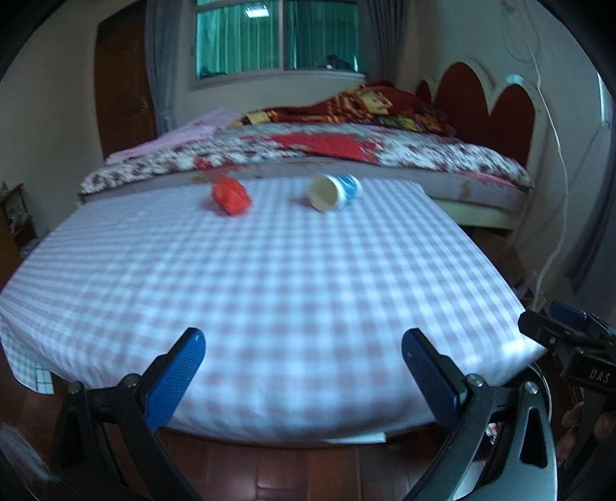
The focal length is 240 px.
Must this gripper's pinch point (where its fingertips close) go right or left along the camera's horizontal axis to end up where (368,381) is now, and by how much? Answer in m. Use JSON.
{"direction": "right", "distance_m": 0.058}

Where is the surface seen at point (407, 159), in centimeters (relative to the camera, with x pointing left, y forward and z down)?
(-31.7, 60.4, -30.6)

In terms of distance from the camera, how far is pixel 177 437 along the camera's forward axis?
0.42 m

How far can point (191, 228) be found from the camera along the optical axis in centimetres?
39.3

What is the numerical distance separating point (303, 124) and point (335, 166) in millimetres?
608

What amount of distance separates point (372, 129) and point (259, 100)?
48.90 inches

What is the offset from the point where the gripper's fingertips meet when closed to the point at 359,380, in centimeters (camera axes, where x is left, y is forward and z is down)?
(-5.0, 4.7, 6.5)

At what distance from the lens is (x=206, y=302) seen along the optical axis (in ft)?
0.83

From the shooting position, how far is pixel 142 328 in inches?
8.60

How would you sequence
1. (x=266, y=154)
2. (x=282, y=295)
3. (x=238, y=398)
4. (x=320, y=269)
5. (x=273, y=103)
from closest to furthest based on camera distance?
1. (x=238, y=398)
2. (x=282, y=295)
3. (x=320, y=269)
4. (x=266, y=154)
5. (x=273, y=103)

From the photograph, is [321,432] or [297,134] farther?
[297,134]

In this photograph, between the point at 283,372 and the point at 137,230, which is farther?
the point at 137,230

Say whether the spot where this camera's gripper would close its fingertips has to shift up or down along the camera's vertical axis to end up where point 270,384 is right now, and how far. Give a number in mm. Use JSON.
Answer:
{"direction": "down", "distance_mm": 68}

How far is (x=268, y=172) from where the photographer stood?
63.0 centimetres

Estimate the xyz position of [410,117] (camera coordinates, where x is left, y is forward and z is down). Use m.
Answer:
(-0.666, 1.122, -0.878)

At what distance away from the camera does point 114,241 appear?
371 mm

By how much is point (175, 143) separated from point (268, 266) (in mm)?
796

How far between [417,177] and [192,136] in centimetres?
89.5

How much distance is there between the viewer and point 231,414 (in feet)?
0.55

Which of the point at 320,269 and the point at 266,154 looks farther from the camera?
the point at 266,154

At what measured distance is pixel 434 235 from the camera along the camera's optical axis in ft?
1.15

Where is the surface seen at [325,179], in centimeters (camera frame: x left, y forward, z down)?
(-4.3, 38.5, -14.2)

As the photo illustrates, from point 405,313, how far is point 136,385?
242mm

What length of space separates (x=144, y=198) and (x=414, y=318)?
688 mm

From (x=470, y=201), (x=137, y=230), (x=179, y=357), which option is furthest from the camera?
(x=470, y=201)

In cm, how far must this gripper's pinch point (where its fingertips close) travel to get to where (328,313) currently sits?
11.4

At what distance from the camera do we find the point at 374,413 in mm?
167
